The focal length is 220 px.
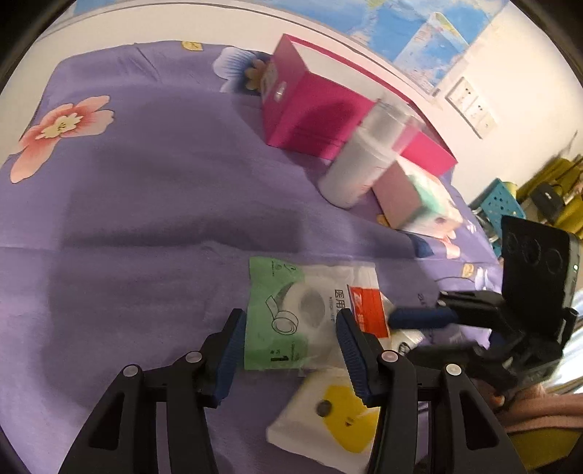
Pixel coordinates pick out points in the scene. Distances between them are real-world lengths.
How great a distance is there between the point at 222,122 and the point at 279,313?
0.688 ft

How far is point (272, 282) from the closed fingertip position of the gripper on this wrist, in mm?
24

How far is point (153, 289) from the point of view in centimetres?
10.9

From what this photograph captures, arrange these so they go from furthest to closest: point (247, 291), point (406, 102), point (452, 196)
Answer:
point (452, 196) → point (406, 102) → point (247, 291)

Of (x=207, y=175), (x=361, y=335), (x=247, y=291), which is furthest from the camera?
(x=207, y=175)

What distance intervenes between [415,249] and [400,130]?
130mm

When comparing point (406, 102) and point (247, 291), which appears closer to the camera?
point (247, 291)

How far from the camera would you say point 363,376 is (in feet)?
0.228

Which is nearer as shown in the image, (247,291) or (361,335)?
(361,335)

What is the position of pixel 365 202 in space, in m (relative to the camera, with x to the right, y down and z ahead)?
(0.083, -0.059, 0.239)

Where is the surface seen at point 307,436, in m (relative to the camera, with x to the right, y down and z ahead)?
(0.008, 0.099, 0.094)

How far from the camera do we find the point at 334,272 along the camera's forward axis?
156 millimetres

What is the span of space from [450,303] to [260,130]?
0.853ft

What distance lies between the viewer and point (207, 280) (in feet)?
0.413

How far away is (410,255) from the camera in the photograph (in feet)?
0.719

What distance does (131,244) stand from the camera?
0.113 meters

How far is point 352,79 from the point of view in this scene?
287 mm

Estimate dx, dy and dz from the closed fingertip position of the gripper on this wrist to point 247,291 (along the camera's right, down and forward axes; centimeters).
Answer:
(-2.7, -1.3, 0.3)

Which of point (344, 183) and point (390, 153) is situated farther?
point (344, 183)

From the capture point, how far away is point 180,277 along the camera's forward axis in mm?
119

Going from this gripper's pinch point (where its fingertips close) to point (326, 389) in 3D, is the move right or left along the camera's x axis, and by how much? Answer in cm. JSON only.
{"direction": "right", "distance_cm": 2.0}

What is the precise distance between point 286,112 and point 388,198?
145 millimetres

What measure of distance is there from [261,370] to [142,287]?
0.083 metres

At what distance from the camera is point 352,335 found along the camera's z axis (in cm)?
8.9

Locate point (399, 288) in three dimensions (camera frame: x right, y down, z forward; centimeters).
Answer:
(10.3, 3.1, 19.5)

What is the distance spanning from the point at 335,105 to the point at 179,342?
0.229 m

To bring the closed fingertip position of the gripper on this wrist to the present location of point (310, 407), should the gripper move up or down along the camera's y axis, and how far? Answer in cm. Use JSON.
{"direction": "down", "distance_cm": 5.1}
